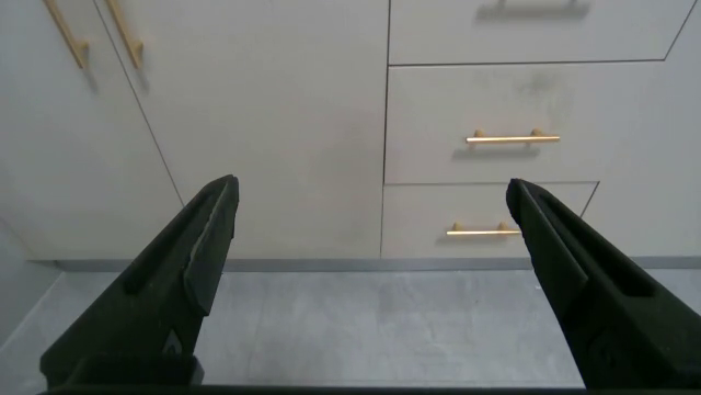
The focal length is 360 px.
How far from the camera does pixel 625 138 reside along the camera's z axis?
0.58 metres

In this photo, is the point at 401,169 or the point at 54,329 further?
the point at 54,329

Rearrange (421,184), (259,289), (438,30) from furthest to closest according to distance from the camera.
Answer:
(259,289) > (421,184) > (438,30)

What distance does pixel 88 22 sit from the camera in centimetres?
47.4

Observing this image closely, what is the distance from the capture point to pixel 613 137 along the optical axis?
1.889 feet

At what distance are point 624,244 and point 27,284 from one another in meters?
1.32

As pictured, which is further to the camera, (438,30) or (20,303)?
(20,303)

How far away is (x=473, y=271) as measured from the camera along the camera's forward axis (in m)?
0.84

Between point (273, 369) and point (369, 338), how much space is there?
20.2 cm

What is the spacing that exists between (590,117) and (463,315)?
17.68 inches

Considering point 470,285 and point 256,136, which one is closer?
point 256,136

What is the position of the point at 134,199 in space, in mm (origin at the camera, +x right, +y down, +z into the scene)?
(-411, 2, 680)

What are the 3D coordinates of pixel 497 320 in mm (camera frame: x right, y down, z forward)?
(312, 259, 754)

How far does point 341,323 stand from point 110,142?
0.55 meters

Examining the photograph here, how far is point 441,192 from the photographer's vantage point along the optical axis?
0.64 metres

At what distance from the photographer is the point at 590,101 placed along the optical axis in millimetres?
535

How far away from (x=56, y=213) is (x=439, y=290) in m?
0.81

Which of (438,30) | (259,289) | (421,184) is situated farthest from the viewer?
(259,289)

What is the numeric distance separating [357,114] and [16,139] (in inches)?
22.75

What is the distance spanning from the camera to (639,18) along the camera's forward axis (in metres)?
0.46

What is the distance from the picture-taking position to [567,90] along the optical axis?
52.3cm

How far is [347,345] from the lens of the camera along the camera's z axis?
72.6 centimetres

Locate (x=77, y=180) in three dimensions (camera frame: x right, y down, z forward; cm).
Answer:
(-50.1, -3.3, 65.5)
